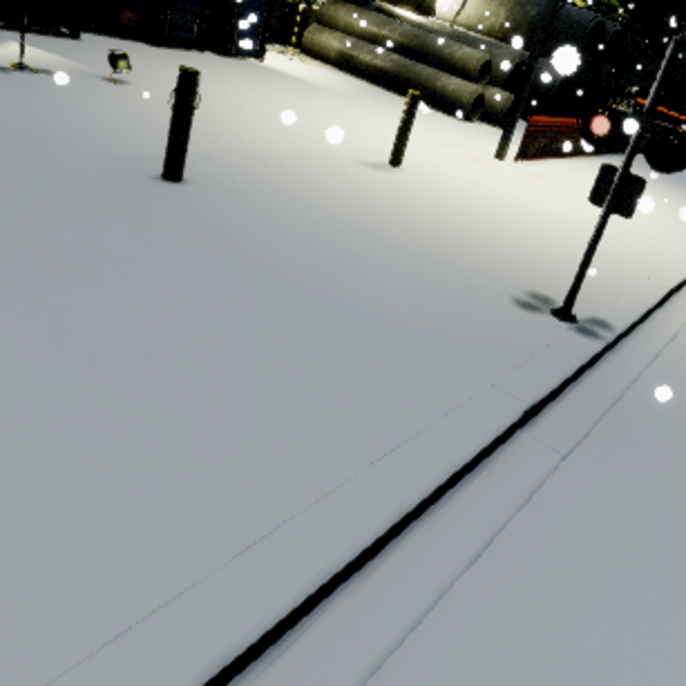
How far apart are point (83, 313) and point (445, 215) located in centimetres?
554

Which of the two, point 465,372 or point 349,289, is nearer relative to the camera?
point 465,372

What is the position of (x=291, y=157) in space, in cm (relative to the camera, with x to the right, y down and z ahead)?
(-64, -258, 994)

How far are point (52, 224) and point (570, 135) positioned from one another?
1312 cm

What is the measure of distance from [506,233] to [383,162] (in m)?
2.71

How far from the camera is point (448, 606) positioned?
150 inches

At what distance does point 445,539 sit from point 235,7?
15.1 m

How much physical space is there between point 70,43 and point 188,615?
12.8 m

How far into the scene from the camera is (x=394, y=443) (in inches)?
178

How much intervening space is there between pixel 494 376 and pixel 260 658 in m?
3.06

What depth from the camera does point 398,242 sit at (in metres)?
7.94

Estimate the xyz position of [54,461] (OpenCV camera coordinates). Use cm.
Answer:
(-136, 56, 377)

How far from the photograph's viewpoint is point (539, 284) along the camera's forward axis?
792 cm

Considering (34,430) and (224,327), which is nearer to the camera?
(34,430)

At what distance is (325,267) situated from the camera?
678 centimetres

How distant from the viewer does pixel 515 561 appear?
4203 mm

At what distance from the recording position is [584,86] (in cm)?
2415

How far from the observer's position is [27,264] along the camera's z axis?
5434 millimetres

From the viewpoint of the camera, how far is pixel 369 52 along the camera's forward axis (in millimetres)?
19388

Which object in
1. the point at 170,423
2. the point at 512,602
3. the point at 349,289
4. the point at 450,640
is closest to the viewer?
the point at 450,640

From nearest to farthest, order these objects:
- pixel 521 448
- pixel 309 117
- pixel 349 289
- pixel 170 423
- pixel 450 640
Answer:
pixel 450 640 → pixel 170 423 → pixel 521 448 → pixel 349 289 → pixel 309 117

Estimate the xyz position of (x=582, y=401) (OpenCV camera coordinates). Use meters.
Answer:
(2.12, 0.50, 6.06)

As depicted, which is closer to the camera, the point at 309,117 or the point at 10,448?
the point at 10,448
